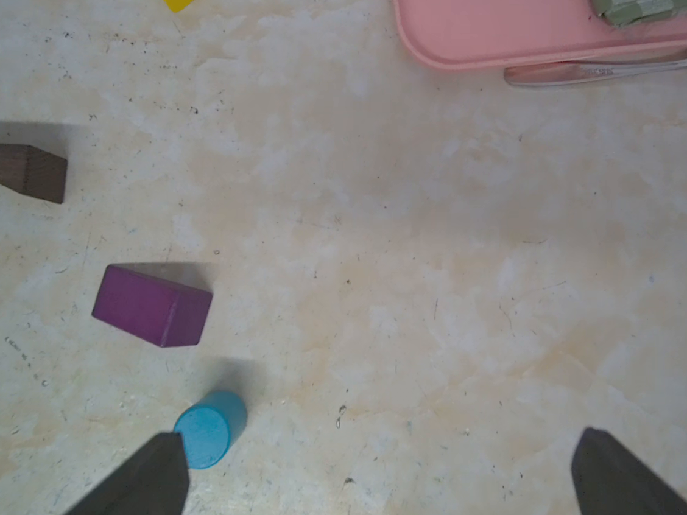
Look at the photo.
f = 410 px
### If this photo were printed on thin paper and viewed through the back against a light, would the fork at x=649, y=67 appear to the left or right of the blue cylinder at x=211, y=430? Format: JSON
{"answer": "left"}

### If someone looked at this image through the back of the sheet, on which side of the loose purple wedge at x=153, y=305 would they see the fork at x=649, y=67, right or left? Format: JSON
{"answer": "left"}

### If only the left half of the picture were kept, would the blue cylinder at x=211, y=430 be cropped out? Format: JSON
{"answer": "no"}

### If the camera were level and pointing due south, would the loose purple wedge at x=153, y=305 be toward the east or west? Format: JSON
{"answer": "east"}

